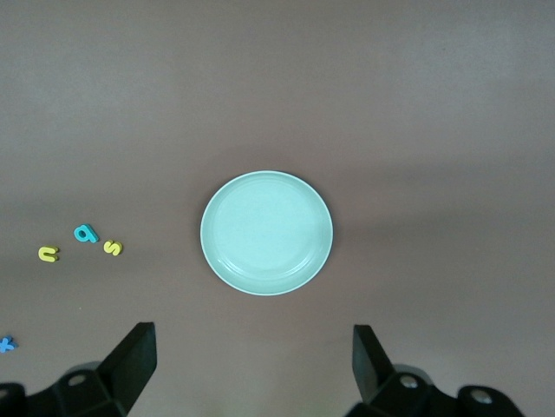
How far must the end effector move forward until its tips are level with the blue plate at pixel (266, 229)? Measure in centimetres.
36.4 cm
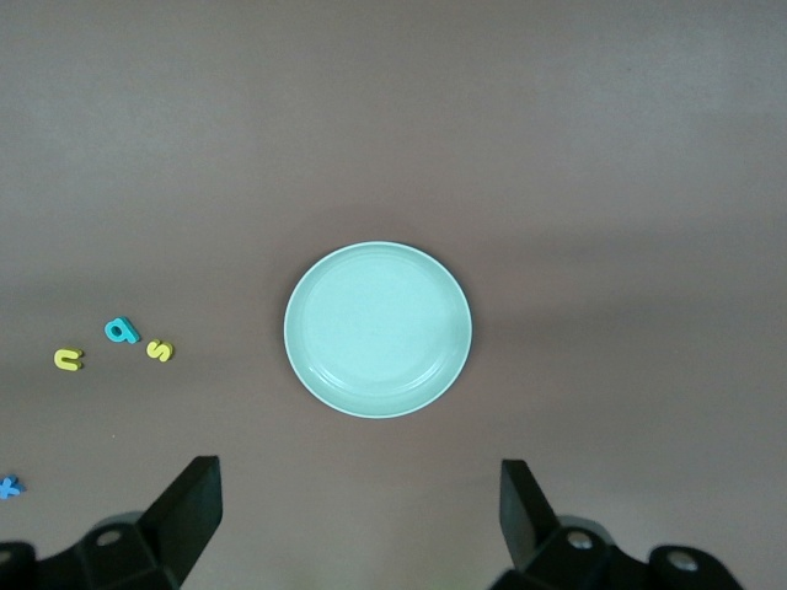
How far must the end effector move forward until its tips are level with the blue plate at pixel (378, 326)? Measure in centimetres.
36.4 cm
